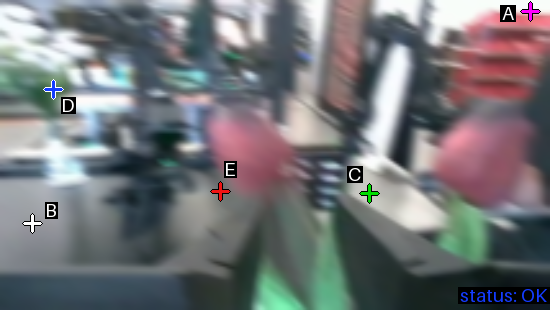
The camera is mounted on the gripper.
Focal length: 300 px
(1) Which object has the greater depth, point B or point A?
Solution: point A
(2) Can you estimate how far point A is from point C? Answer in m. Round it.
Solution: 2.7m
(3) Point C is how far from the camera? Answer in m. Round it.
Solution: 2.7m
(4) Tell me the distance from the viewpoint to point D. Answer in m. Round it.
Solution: 0.6m
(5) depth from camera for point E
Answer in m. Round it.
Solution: 0.7m
